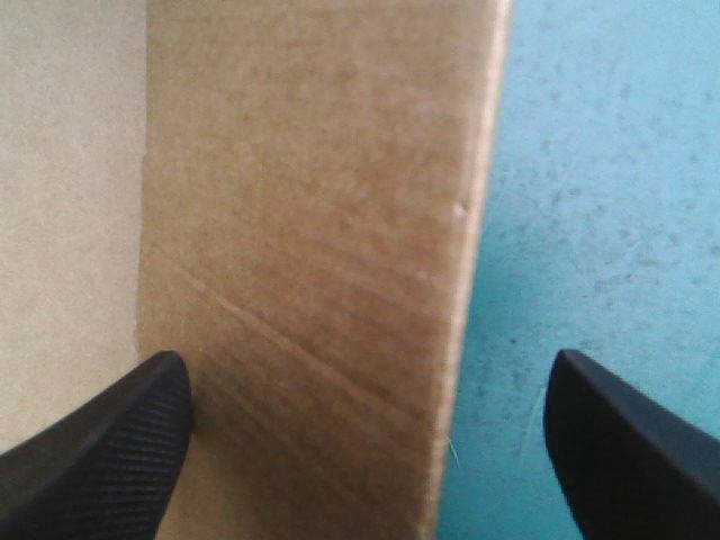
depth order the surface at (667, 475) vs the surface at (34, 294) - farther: The surface at (34, 294)
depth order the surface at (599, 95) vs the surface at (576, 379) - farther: The surface at (599, 95)
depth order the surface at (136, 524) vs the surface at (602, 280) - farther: The surface at (602, 280)
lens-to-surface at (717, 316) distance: 7 inches
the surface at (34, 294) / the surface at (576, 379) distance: 7 inches
